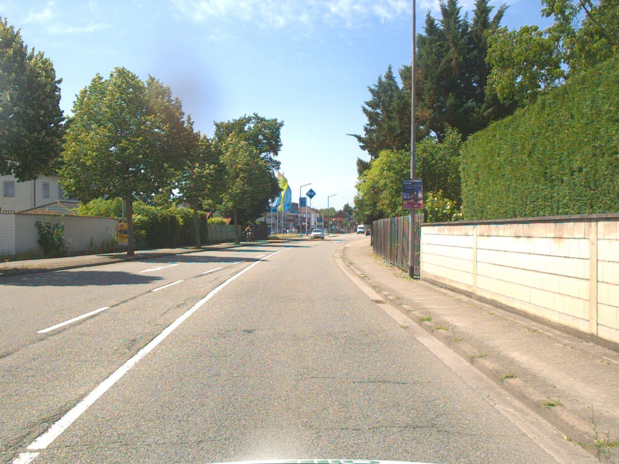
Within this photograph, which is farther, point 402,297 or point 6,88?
point 6,88

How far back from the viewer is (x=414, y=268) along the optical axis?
19.9m

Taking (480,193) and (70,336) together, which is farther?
(480,193)

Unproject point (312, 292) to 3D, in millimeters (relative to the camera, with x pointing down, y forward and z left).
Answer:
(1405, 15082, -65)

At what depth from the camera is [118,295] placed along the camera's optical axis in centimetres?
1378

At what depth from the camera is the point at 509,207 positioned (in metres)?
13.3

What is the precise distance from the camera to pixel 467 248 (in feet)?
44.6

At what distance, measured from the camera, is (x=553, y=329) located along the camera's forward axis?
8.94 meters

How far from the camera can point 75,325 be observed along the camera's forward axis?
9592 mm

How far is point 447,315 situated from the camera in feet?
35.3

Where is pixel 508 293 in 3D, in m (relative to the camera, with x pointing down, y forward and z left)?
(1.03, 11.07, -3.50)

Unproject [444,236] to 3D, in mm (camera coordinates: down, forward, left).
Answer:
(103, 15585, -3357)

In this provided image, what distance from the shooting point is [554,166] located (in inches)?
425

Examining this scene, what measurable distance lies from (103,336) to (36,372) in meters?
2.24

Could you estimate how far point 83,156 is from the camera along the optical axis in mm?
31887

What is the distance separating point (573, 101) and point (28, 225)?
24.3 m

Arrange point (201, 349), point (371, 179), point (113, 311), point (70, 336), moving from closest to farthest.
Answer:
point (201, 349) < point (70, 336) < point (113, 311) < point (371, 179)

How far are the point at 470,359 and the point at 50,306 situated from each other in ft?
26.4

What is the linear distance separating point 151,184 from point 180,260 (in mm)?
3581

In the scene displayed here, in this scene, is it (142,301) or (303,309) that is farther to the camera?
(142,301)

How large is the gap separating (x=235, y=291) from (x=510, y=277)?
6.79 m

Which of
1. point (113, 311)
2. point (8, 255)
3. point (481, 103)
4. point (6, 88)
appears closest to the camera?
point (113, 311)

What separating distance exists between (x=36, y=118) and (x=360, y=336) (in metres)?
13.4
